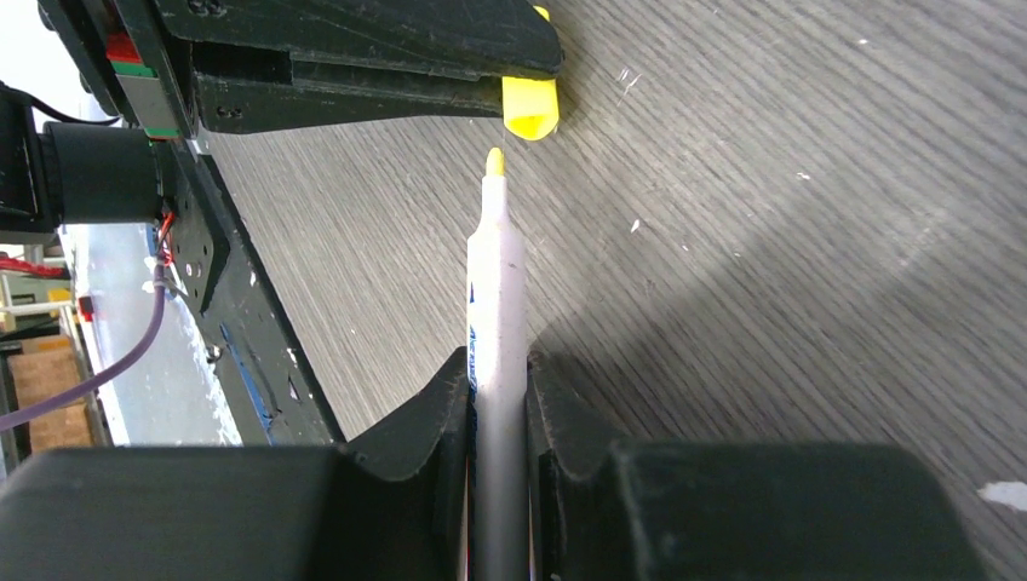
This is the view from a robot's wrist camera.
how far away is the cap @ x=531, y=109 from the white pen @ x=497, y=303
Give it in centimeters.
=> 4.8
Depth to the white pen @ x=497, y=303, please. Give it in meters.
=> 0.108
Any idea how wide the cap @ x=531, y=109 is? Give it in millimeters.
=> 13
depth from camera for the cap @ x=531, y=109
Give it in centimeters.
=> 12.2
